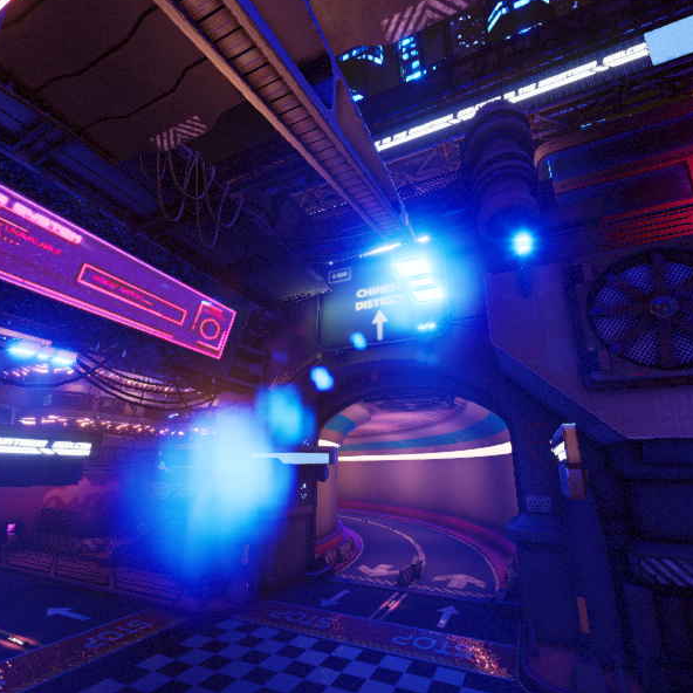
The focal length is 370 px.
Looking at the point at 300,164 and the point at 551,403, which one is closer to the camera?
the point at 551,403

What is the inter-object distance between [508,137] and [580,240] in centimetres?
631

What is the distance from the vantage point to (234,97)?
6.90 m

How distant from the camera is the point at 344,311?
2185cm

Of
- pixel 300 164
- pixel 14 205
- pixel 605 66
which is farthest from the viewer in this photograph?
pixel 300 164

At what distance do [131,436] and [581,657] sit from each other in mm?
40699

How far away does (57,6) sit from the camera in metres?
5.62

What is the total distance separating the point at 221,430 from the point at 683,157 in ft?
139

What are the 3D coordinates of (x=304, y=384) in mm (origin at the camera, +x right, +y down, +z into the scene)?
(-2497, 2305, 22324)

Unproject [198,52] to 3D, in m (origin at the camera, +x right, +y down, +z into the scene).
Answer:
(-2.41, -4.78, 6.21)

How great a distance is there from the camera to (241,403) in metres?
23.9

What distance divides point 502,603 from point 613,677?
602cm

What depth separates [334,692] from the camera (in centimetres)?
1086

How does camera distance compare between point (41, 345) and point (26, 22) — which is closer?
point (41, 345)

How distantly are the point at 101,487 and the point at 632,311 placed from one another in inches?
1653

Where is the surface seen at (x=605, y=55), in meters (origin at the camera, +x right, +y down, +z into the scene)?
(23.77, -26.63, 35.41)

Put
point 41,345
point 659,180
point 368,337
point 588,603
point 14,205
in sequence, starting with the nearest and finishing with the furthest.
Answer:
point 41,345 < point 14,205 < point 588,603 < point 368,337 < point 659,180

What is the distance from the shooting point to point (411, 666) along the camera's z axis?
12.4 m

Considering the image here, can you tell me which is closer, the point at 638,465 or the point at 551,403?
the point at 638,465

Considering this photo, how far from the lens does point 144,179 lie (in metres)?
13.1

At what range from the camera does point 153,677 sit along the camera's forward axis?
1148cm

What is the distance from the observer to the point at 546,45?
36062 millimetres

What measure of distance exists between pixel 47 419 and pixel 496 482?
40250mm
